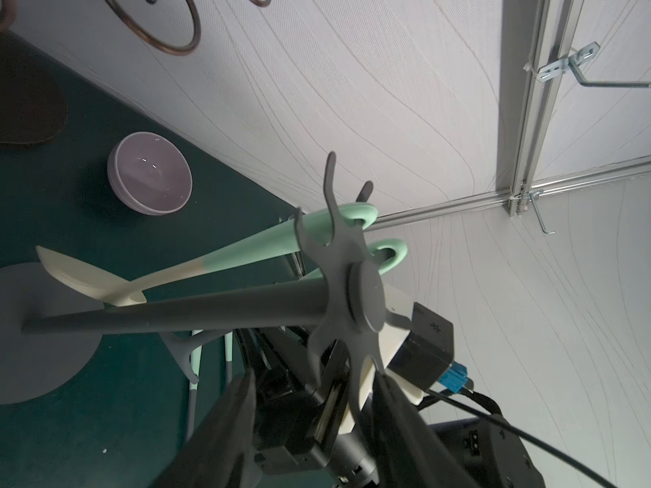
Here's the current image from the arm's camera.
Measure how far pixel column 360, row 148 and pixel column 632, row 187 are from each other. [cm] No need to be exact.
Pixel column 632, row 187 lies at a distance from pixel column 360, row 148 of about 66 cm.
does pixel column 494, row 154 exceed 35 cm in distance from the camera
Yes.
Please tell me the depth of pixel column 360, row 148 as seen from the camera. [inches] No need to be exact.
Pixel column 360, row 148 appears at a camera distance of 23 in.
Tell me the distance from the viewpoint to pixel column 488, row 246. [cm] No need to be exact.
From the lens, pixel column 488, row 246 is about 78 cm away.
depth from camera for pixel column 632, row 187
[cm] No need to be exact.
The distance from the camera to pixel column 632, row 187 is 67 cm.
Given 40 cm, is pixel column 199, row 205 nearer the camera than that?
No.
